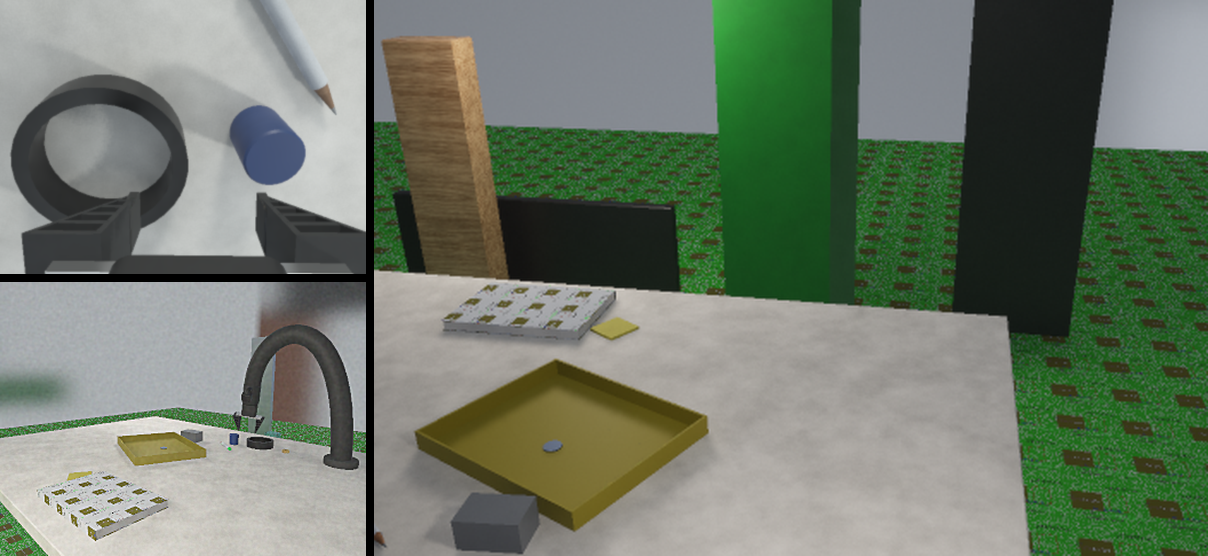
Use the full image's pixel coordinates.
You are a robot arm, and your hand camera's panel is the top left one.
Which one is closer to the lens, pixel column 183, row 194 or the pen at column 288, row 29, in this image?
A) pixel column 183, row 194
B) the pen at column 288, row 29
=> B
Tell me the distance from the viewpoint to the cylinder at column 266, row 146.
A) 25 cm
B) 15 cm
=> B
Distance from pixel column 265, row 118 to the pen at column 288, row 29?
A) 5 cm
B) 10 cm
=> A
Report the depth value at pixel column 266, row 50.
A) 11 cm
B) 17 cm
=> B
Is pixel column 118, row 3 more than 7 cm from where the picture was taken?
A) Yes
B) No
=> A
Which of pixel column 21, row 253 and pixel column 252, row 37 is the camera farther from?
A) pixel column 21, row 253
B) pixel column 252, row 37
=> A
